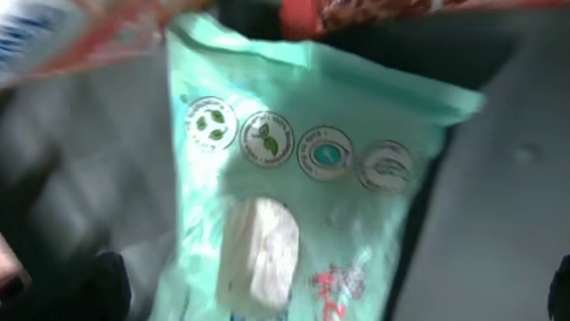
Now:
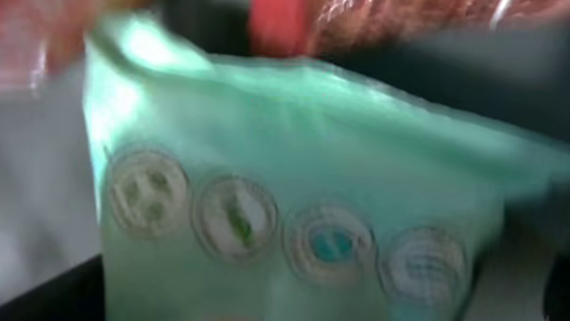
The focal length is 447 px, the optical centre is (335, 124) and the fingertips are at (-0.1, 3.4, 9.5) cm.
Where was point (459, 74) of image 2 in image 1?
[414, 46]
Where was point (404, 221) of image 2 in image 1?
[374, 138]
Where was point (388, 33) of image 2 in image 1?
[368, 19]
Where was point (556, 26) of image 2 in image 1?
[471, 15]
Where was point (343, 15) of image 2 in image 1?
[339, 8]
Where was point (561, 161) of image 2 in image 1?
[471, 102]
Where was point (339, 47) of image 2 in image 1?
[338, 28]
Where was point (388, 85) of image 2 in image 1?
[361, 57]
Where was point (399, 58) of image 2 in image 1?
[375, 35]
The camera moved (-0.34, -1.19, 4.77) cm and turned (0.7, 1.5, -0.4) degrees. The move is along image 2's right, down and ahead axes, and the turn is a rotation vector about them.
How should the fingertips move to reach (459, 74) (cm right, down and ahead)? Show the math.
Same point in image 1: (414, 46)
Lens distortion: small
Without the rotation = (414, 46) rotated by (-0.7, -1.5, 0.4) degrees = (402, 52)
Disparity in x = 402 - 459 = -57 px
Pixels from centre = 402 - 335 = 67 px
Depth = (focal length × move right - pixels from centre × move ahead) / disparity = (447 × (-0.34) - 67 × 4.77) / (-57) = (-151.98 - 319.59) / (-57) = -471.57 / (-57) = 8.3 cm
Right of the camera = (x - centre x) × depth / focal length = (459 - 335) × 8.3 / 447 = 2.3 cm
Down from the camera = (y - centre y) × depth / focal length = (74 - 124) × 8.3 / 447 = -0.9 cm
Offset = (right, down, depth) - fingertips = (2.3, -0.9, 8.3) - (-0.1, 3.4, 9.5) = (2.4, -4.3, -1.2) cm
Is that point where the fingertips would close? no
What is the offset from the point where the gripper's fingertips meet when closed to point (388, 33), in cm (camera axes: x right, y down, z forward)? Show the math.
Same point in image 1: (368, 19)
Lens distortion: small
Without the rotation = (368, 19) rotated by (-0.7, -1.5, 0.4) degrees = (357, 25)
Disparity in x = 357 - 388 = -31 px
Pixels from centre = 357 - 335 = 22 px
Depth = (focal length × move right - pixels from centre × move ahead) / disparity = (447 × (-0.34) - 22 × 4.77) / (-31) = (-151.98 - 104.94) / (-31) = -256.92 / (-31) = 8.3 cm
Right of the camera = (x - centre x) × depth / focal length = (388 - 335) × 8.3 / 447 = 1.0 cm
Down from the camera = (y - centre y) × depth / focal length = (33 - 124) × 8.3 / 447 = -1.7 cm
Offset = (right, down, depth) - fingertips = (1.0, -1.7, 8.3) - (-0.1, 3.4, 9.5) = (1.1, -5.1, -1.2) cm
Is that point where the fingertips would close? no
